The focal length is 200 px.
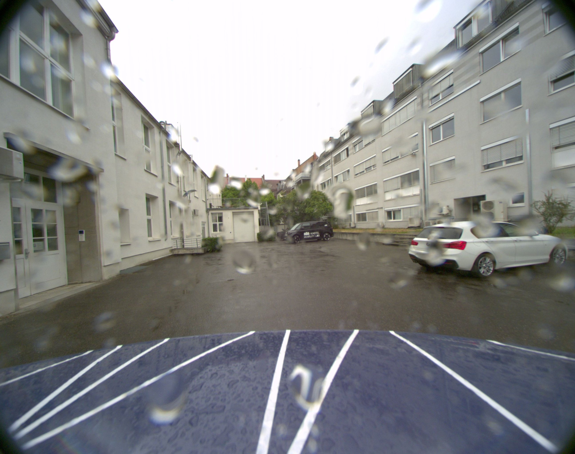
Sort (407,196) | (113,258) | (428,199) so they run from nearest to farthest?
(113,258), (428,199), (407,196)

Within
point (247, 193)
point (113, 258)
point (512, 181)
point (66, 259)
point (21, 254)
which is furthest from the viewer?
point (247, 193)

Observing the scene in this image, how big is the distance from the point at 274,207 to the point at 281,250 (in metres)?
22.0

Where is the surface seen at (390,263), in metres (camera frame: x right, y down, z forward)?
(4.10, 1.36, 8.14)

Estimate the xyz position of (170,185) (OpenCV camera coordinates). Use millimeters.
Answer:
(-7697, -2828, 13107)

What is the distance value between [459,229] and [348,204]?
23.2 m

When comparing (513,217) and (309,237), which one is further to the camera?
(309,237)

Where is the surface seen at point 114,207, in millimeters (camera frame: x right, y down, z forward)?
(-6032, -745, 6979)

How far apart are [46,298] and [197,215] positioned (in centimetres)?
1280

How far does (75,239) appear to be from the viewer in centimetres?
602

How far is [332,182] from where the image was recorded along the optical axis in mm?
32062

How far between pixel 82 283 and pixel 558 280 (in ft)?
42.7

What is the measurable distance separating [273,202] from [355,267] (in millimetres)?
28682

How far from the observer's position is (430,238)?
5.63m

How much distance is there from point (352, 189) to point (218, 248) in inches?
784

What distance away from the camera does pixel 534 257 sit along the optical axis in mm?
5311

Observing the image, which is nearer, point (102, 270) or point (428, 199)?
point (102, 270)

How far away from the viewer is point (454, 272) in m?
4.96

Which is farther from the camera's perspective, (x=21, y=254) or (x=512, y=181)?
(x=512, y=181)

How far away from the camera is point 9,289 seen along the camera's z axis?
12.9 ft

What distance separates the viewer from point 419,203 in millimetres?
17426

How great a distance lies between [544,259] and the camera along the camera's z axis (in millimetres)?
5449

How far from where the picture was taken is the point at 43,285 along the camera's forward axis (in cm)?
541
